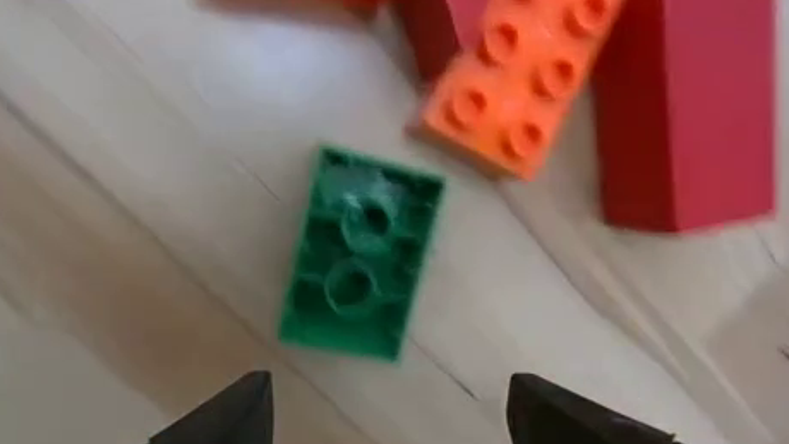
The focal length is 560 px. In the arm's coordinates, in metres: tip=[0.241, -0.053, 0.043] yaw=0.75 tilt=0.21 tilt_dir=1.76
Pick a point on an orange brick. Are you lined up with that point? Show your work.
Orange brick: at (527, 76)
Going straight down, the gripper lands at: (375, 351)
Gap right in the picture ≈ 0.035 m
Gap up in the picture ≈ 0.067 m
Picture right, in the arm's axes = (cos(yaw), sin(yaw)) = (cos(0.75), sin(0.75)) = (0.732, 0.682)
Picture up, in the arm's axes = (-sin(yaw), cos(yaw)) = (-0.682, 0.732)
Move = gap right · picture right + gap up · picture up = 0.035 · (0.732, 0.682) + 0.067 · (-0.682, 0.732) = (-0.020, 0.073) m
Target = tip + move = (0.241, -0.053) + (-0.020, 0.073) = (0.221, 0.020) m
Length of the move = √((-0.020)² + 0.073²) = 0.076 m
Lined up (within 0.02 m)? 0.076 ≥ 0.02, so no
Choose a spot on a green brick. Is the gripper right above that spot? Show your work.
Green brick: at (362, 252)
Going straight down, the gripper lands at: (375, 351)
Gap right in the picture ≈ -0.004 m
Gap up in the picture ≈ 0.025 m
Picture right, in the arm's axes = (cos(yaw), sin(yaw)) = (cos(0.75), sin(0.75)) = (0.732, 0.682)
Picture up, in the arm's axes = (-sin(yaw), cos(yaw)) = (-0.682, 0.732)
Move = gap right · picture right + gap up · picture up = -0.004 · (0.732, 0.682) + 0.025 · (-0.682, 0.732) = (-0.020, 0.016) m
Target = tip + move = (0.241, -0.053) + (-0.020, 0.016) = (0.221, -0.037) m
Length of the move = √((-0.020)² + 0.016²) = 0.026 m
Lined up (within 0.02 m)? 0.026 ≥ 0.02, so no
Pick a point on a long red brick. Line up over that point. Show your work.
Long red brick: at (685, 107)
Going straight down, the gripper lands at: (375, 351)
Gap right in the picture ≈ 0.073 m
Gap up in the picture ≈ 0.061 m
Picture right, in the arm's axes = (cos(yaw), sin(yaw)) = (cos(0.75), sin(0.75)) = (0.732, 0.682)
Picture up, in the arm's axes = (-sin(yaw), cos(yaw)) = (-0.682, 0.732)
Move = gap right · picture right + gap up · picture up = 0.073 · (0.732, 0.682) + 0.061 · (-0.682, 0.732) = (0.012, 0.094) m
Target = tip + move = (0.241, -0.053) + (0.012, 0.094) = (0.253, 0.041) m
Length of the move = √(0.012² + 0.094²) = 0.095 m
Lined up to begin with (within 0.02 m)? 0.095 ≥ 0.02, so no
